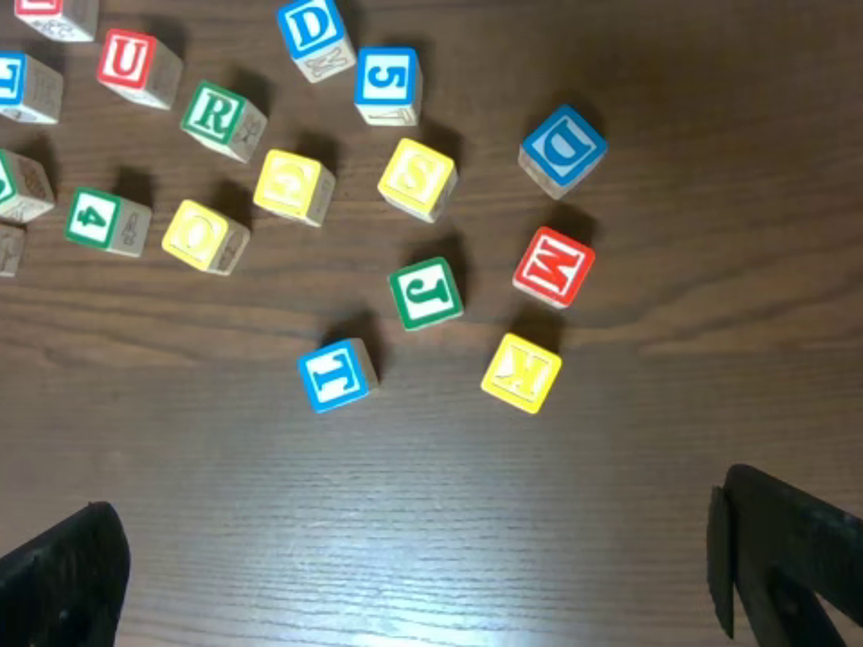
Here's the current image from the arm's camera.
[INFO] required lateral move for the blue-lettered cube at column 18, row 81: left
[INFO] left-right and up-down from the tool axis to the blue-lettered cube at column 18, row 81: left 21.8 cm / up 5.9 cm
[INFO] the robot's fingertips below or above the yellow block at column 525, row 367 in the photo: below
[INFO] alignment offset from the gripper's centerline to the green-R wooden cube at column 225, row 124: left 9.5 cm / up 3.8 cm
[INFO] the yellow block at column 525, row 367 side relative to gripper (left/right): right
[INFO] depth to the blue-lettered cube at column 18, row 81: 32.6 cm
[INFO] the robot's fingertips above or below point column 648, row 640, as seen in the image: above
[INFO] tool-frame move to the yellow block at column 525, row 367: right 5.8 cm / down 6.6 cm / forward 17.5 cm
